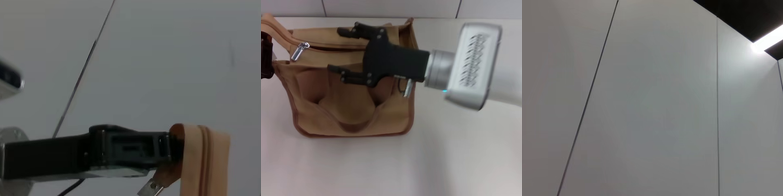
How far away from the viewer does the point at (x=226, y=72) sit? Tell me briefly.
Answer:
The point at (x=226, y=72) appears at a camera distance of 72.2 cm.
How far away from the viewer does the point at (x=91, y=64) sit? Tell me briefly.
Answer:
The point at (x=91, y=64) appears at a camera distance of 67.6 cm.
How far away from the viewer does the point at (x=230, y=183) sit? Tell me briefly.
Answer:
The point at (x=230, y=183) appears at a camera distance of 73.4 cm.
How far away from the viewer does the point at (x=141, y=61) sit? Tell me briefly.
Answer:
The point at (x=141, y=61) appears at a camera distance of 69.2 cm.
